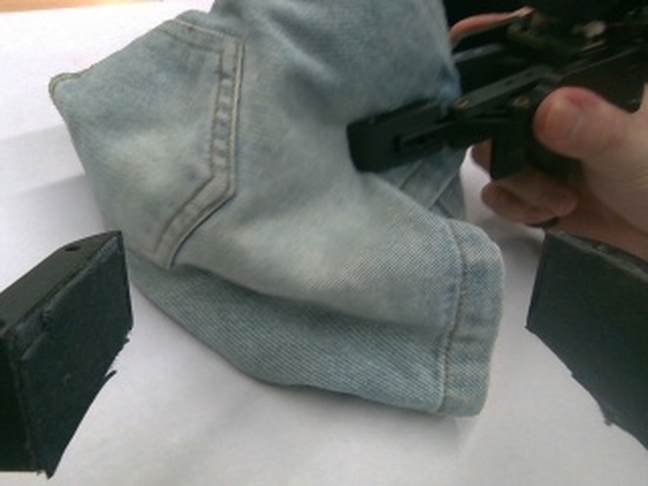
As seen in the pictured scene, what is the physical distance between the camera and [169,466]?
137mm

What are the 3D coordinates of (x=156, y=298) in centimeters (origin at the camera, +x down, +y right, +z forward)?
(2.2, -6.7, 17.2)

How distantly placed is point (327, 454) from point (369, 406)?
2.7 centimetres

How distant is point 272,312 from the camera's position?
6.45 inches

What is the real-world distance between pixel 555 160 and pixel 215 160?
0.556 feet

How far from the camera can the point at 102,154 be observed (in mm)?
156

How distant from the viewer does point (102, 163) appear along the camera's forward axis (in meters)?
0.156

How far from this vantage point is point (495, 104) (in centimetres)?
17.6

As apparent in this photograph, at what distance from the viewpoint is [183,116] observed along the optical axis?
6.02 inches

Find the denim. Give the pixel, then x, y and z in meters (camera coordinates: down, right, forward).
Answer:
(290, 213), at (-0.010, -0.012, 0.155)

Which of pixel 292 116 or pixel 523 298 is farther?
pixel 523 298

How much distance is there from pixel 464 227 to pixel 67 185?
0.603 ft

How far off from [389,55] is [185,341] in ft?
0.428

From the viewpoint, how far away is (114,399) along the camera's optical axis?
145 mm

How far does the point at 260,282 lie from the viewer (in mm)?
154

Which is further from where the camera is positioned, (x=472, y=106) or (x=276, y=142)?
(x=472, y=106)

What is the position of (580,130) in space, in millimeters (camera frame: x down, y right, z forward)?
(-44, 99, 179)

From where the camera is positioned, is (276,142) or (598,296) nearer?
(598,296)
